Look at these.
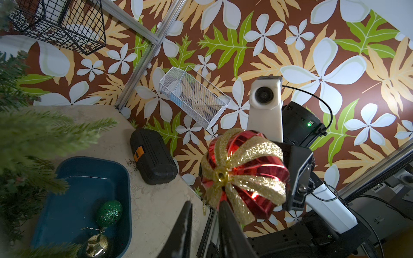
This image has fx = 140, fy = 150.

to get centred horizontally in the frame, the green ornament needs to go right.
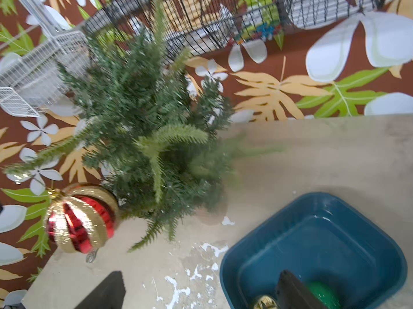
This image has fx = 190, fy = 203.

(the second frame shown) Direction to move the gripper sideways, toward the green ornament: right.
